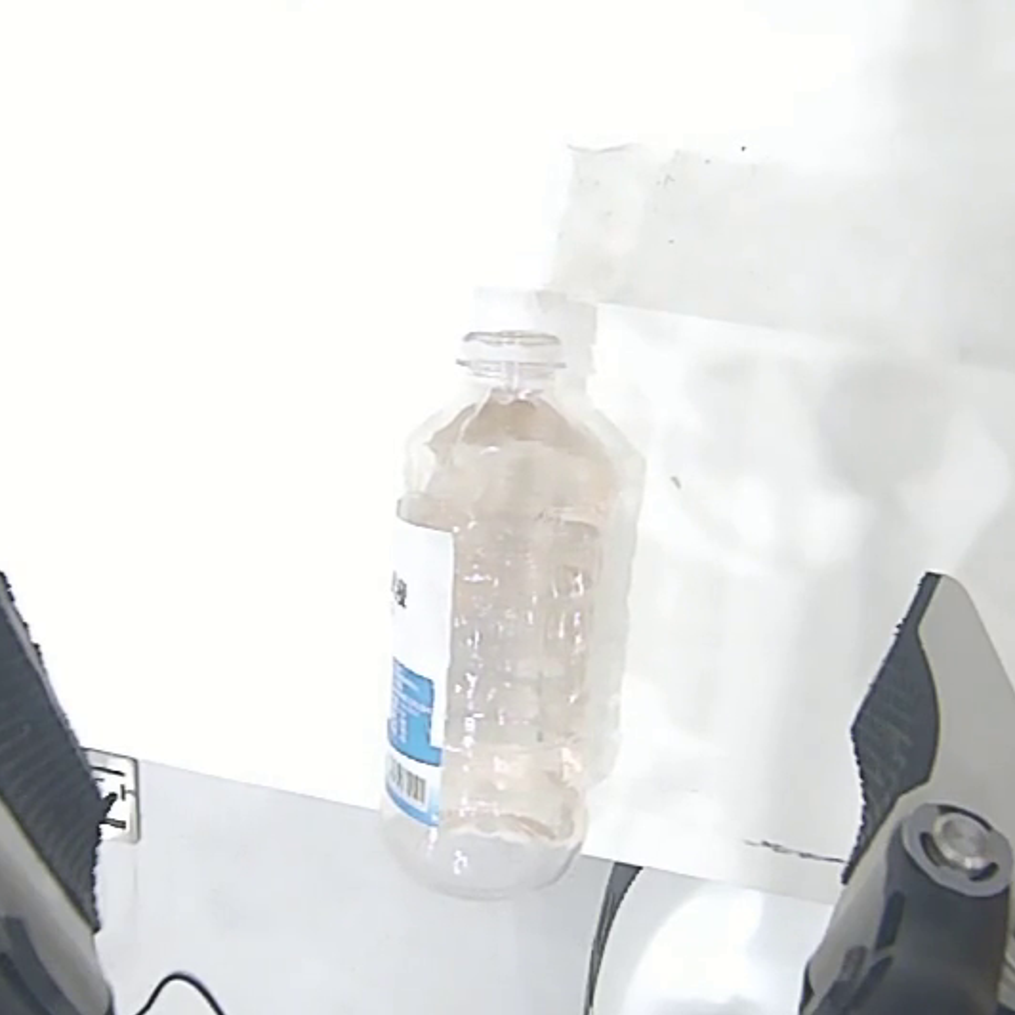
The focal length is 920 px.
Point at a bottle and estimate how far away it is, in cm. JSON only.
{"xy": [504, 630], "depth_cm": 23.4}
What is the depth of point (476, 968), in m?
1.014
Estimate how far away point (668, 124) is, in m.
0.268
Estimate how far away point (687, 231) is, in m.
0.274
